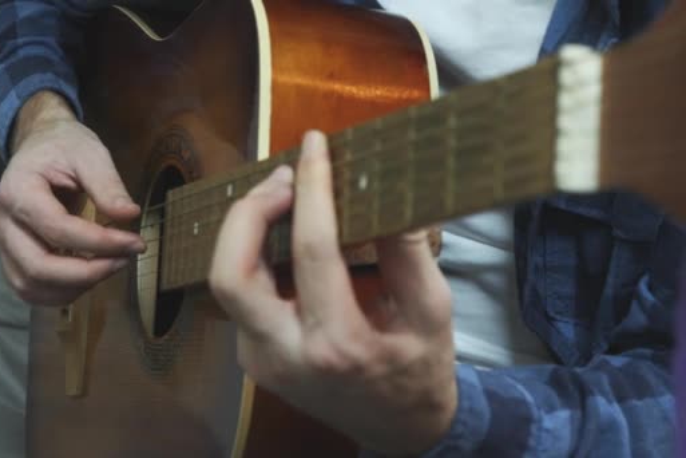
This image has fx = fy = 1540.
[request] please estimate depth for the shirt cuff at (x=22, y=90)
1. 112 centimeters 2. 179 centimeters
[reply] 2
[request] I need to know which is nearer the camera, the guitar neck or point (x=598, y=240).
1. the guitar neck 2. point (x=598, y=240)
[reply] 1
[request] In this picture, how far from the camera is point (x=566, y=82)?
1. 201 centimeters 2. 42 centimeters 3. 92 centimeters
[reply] 3
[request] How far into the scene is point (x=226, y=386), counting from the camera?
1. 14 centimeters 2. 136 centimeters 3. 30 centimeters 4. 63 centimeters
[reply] 2
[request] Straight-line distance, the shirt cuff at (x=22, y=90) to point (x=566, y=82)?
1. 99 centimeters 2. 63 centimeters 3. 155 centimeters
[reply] 1
